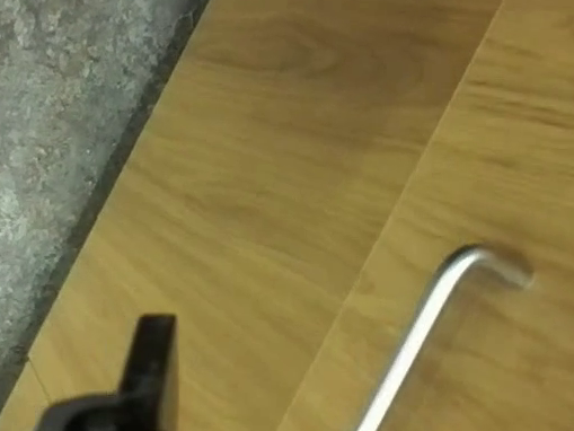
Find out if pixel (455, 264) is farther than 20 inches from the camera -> no
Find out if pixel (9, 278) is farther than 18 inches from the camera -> yes
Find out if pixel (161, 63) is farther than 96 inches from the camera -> no
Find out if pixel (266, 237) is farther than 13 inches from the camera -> yes
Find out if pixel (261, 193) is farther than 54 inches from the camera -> no
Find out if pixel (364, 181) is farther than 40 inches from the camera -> no
